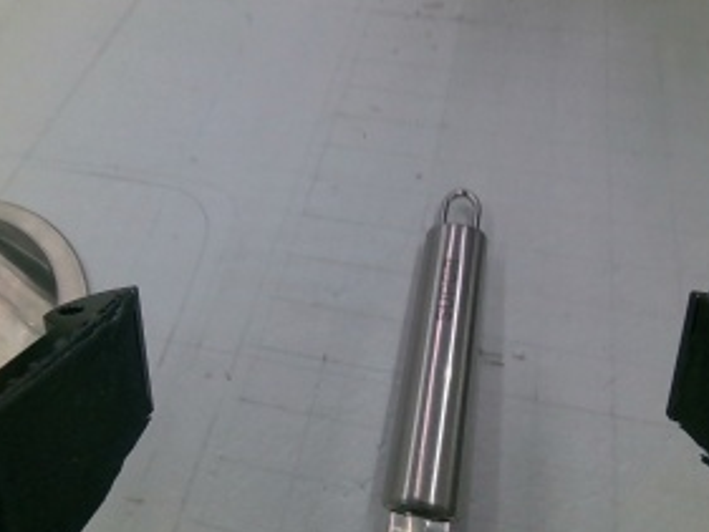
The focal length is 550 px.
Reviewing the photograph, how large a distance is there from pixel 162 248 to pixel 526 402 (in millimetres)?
147

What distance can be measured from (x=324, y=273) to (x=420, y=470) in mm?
84

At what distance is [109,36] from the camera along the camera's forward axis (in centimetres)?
29.2

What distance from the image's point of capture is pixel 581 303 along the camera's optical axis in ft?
0.64

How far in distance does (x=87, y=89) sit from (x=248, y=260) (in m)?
0.14

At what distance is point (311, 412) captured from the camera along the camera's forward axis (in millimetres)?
179

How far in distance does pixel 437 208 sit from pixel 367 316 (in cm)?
5.6

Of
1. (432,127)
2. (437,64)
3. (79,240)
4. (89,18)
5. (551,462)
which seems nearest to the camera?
(551,462)

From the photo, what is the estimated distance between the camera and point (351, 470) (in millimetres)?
168

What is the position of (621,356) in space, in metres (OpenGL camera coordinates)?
(0.091, -0.031, -0.184)

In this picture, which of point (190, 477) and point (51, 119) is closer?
point (190, 477)

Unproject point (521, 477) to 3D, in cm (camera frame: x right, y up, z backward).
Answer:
(5.1, -6.5, -16.5)

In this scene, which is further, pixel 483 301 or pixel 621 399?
pixel 483 301

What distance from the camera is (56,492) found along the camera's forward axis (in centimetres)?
6.6

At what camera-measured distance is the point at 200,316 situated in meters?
0.20

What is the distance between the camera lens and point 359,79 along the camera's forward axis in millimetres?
265

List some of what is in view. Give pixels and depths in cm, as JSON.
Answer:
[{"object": "handle", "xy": [437, 366], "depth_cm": 17.2}]

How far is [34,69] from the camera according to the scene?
28.0 cm
